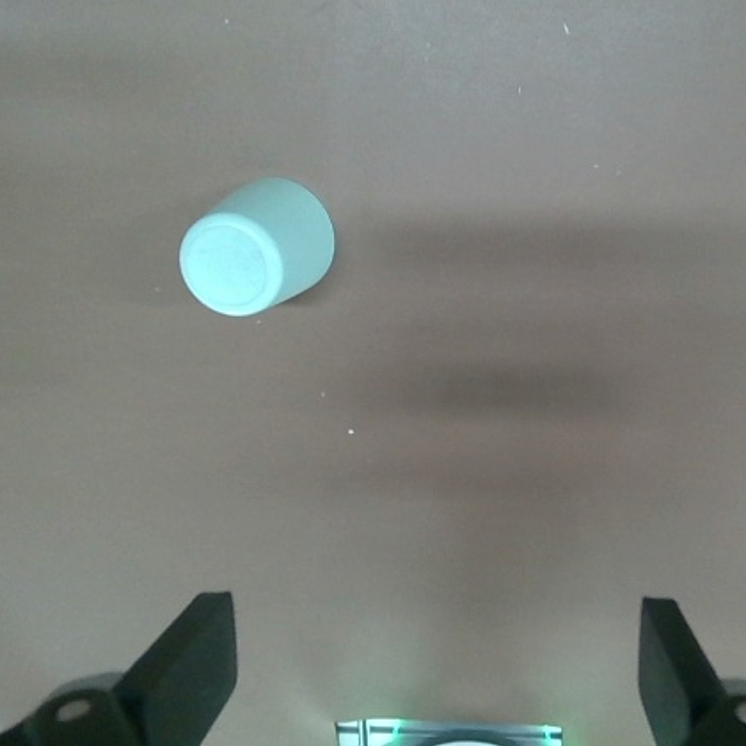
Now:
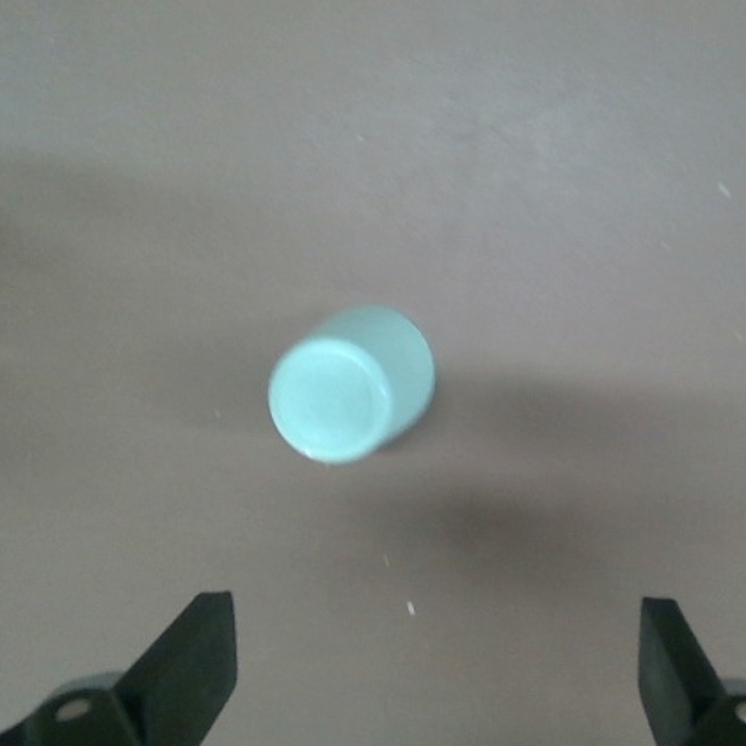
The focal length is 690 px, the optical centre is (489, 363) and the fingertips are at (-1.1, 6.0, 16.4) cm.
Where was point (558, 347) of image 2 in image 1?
[436, 194]
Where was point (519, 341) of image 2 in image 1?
[401, 193]
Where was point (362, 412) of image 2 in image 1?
[258, 272]
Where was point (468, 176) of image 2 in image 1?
[331, 46]
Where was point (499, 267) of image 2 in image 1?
[373, 128]
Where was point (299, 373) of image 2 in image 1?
[200, 245]
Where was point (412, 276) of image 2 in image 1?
[298, 146]
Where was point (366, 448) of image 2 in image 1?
[269, 302]
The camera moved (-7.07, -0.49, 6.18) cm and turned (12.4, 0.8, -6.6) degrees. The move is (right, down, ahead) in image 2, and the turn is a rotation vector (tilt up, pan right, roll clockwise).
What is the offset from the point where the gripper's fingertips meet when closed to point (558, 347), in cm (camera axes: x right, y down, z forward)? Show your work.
In image 1: (436, 194)
Lens distortion: small
Without the rotation = (436, 194) rotated by (-12.4, -0.8, 6.6) degrees = (439, 341)
Shift in x = 439 - 558 = -119 px
Pixels from centre = 439 - 489 = -50 px
Depth = (focal length · move right - pixels from centre · move ahead) / shift = (690 · (-7.07) - (-50) · 6.18) / (-119) = (-4878.3 - (-309)) / (-119) = -4569.3 / (-119) = 38.4 cm
Right of the camera = (x - centre x) · depth / focal length = (558 - 489) · 38.4 / 690 = 3.8 cm
Down from the camera = (y - centre y) · depth / focal length = (347 - 363) · 38.4 / 690 = -0.9 cm
Offset = (right, down, depth) - fingertips = (3.8, -0.9, 38.4) - (-1.1, 6.0, 16.4) = (4.9, -6.9, 22.0) cm
Would closing now pinch that exact spot? no
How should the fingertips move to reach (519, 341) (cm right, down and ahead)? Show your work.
In image 1: (401, 193)
Lens distortion: small
Without the rotation = (401, 193) rotated by (-12.4, -0.8, 6.6) degrees = (405, 336)
Shift in x = 405 - 519 = -114 px
Pixels from centre = 405 - 489 = -84 px
Depth = (focal length · move right - pixels from centre · move ahead) / shift = (690 · (-7.07) - (-84) · 6.18) / (-114) = (-4878.3 - (-519.12)) / (-114) = -4359.18 / (-114) = 38.2 cm
Right of the camera = (x - centre x) · depth / focal length = (519 - 489) · 38.2 / 690 = 1.7 cm
Down from the camera = (y - centre y) · depth / focal length = (341 - 363) · 38.2 / 690 = -1.2 cm
Offset = (right, down, depth) - fingertips = (1.7, -1.2, 38.2) - (-1.1, 6.0, 16.4) = (2.8, -7.2, 21.8) cm
Would closing now pinch that exact spot? no
